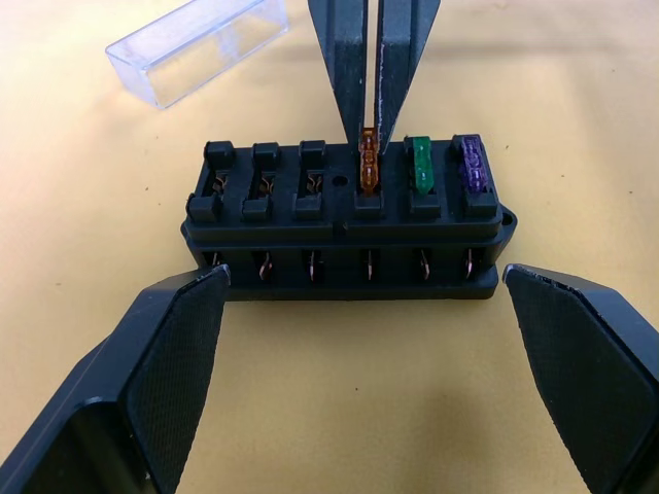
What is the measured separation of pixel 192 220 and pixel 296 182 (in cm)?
3.2

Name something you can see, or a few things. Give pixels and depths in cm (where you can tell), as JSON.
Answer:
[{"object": "green fuse", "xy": [418, 166], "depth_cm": 11.1}, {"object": "orange fuse", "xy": [368, 172], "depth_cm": 11.1}, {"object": "clear cover", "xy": [196, 47]}, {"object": "purple fuse", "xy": [470, 164], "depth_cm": 11.1}]

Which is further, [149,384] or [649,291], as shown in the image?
[649,291]

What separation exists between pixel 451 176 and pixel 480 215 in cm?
1.6

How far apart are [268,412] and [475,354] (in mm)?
60

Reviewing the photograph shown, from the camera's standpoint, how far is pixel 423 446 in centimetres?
10.2

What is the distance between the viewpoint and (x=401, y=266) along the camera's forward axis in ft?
0.393

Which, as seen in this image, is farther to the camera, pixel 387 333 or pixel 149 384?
pixel 387 333

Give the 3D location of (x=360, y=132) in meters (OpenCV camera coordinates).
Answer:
(0.009, -0.032, 0.114)

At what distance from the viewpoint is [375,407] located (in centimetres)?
10.8

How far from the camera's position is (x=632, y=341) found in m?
0.063

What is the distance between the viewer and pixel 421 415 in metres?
0.106

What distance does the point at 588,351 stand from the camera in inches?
2.73

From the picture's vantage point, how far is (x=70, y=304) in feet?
0.447

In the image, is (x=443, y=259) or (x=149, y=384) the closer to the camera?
(x=149, y=384)

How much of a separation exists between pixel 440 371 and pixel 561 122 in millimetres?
117

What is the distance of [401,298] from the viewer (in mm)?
125

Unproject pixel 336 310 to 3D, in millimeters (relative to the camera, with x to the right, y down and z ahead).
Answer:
(2, 20, 127)
